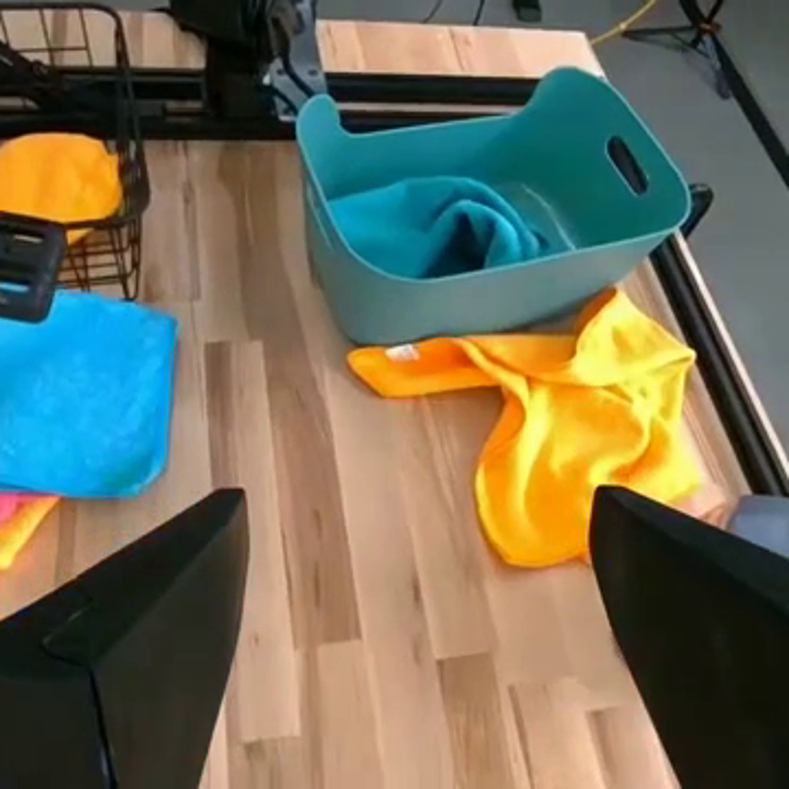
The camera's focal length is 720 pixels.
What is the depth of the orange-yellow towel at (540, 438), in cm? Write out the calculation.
Actual size ≈ 17.2 cm
Edges: (516, 337), (568, 556)
Size in pixels = √((568 − 516)² + (556 − 337)²) = 225 px
Depth = focal length × actual size / size in pixels = 720 × 17.2 / 225 = 55.0 cm
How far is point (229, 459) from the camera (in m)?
0.505
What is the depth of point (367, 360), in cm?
54.5
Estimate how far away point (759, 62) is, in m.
2.434
